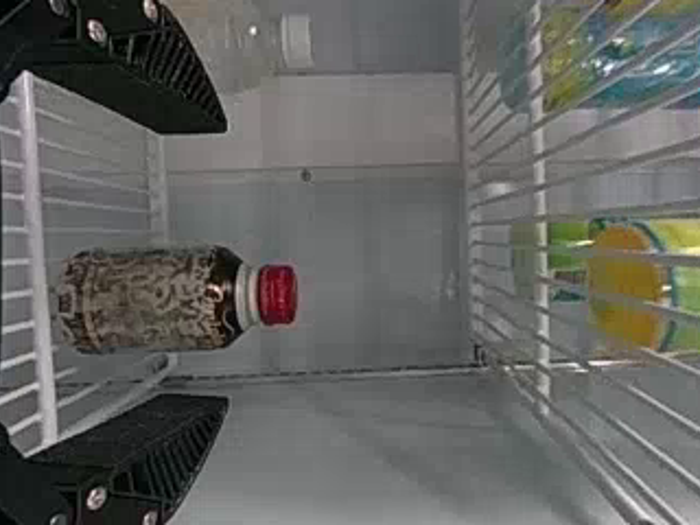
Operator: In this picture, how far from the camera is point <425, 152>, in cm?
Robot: About 43.6 cm
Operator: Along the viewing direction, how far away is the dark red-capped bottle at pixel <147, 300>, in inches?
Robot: About 10.9 in
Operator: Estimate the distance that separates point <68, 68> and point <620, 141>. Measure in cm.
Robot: About 44.8 cm
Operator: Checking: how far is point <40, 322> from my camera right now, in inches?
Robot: About 10.8 in
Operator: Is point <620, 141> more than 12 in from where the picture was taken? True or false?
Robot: True
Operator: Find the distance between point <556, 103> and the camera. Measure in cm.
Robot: About 29.0 cm
